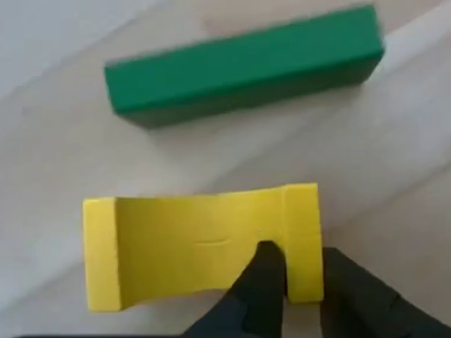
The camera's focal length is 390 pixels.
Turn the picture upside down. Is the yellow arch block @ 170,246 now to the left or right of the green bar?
right
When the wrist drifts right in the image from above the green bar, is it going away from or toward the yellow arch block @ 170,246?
away from
